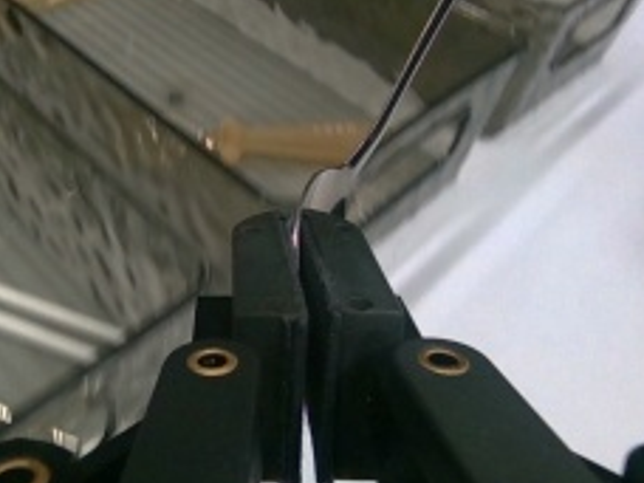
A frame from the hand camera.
Q1. How far is the spot at pixel (233, 94) located from the spot at pixel (453, 134)?
a) 12.1 cm b) 26.0 cm c) 55.9 cm d) 5.6 cm
A1. a

Q2. What's the depth of the spot at pixel (233, 94) in this frame?
a) 32.1 cm b) 63.1 cm
A2. a

Q3. How much distance separates the camera from the spot at pixel (57, 21)?
a) 33.3 cm b) 17.5 cm c) 9.2 cm
A3. a

Q4. What's the distance to the spot at pixel (453, 134) from the camera position?
a) 44.5 cm b) 15.6 cm c) 26.3 cm
A4. c

Q5. I need to know: is the spot at pixel (557, 394) nearer the camera than the spot at pixel (213, 1) is?
a) Yes b) No
A5. a

Q6. Depth to the spot at pixel (566, 38), please.
a) 16.2 cm b) 32.5 cm
A6. b

